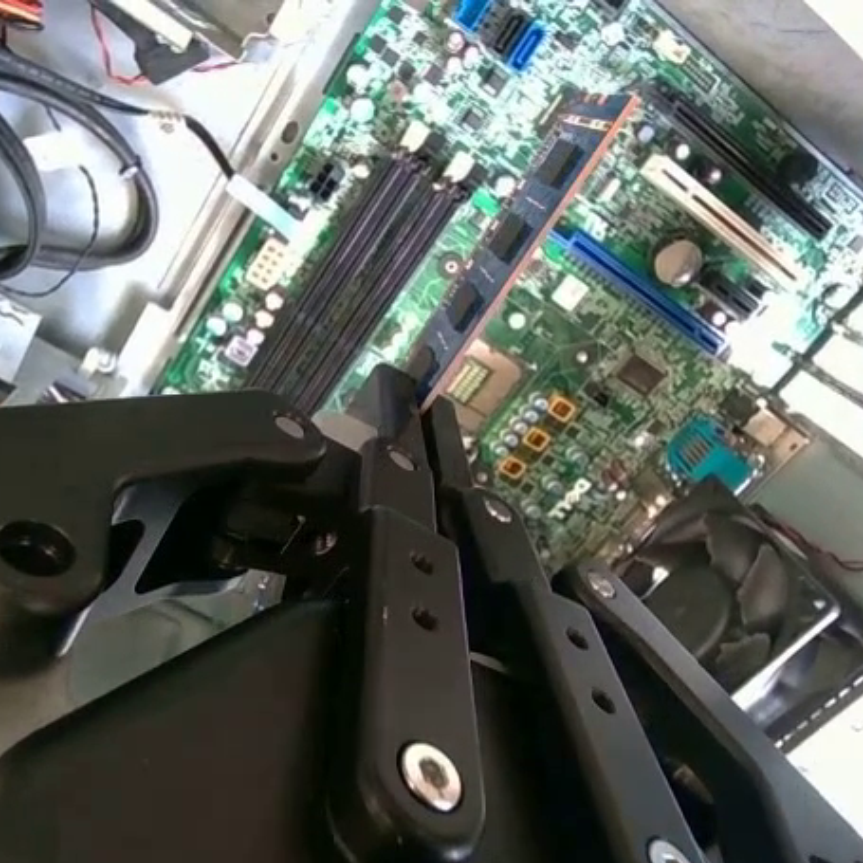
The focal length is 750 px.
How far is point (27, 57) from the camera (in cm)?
28.1
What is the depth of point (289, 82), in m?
0.300
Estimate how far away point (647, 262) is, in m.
0.327
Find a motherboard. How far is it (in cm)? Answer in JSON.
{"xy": [467, 150], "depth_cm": 30.2}
